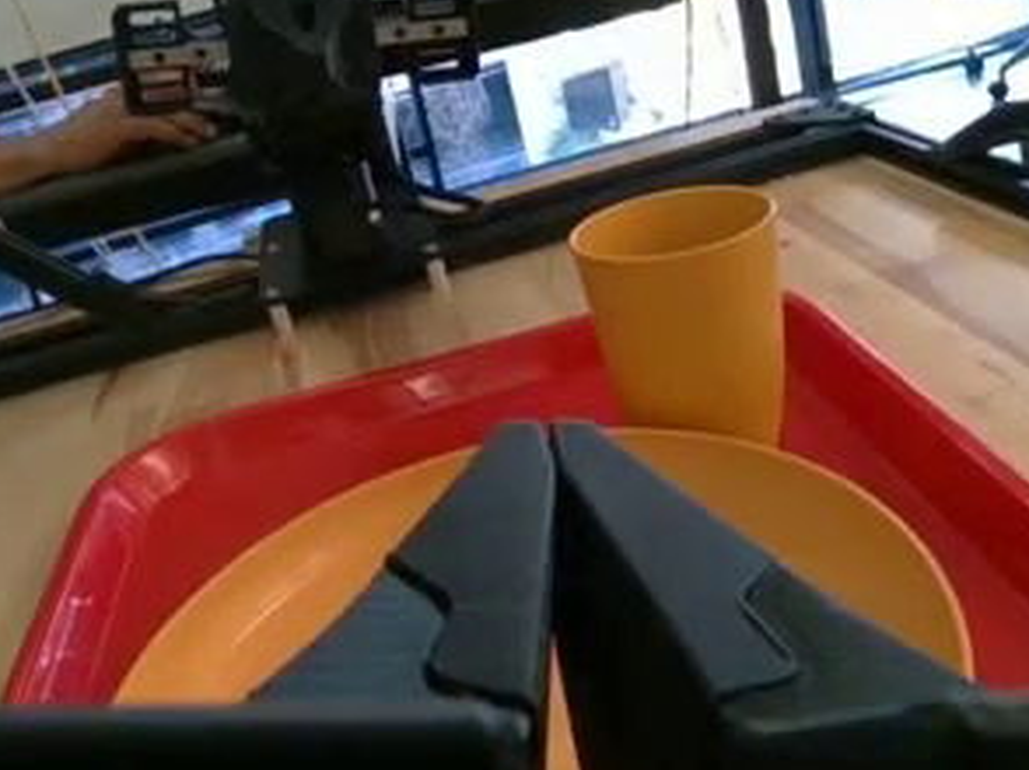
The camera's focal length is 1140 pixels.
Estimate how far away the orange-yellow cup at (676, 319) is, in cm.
42.6
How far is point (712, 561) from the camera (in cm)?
7.5
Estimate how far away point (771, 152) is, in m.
0.793
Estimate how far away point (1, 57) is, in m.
2.924
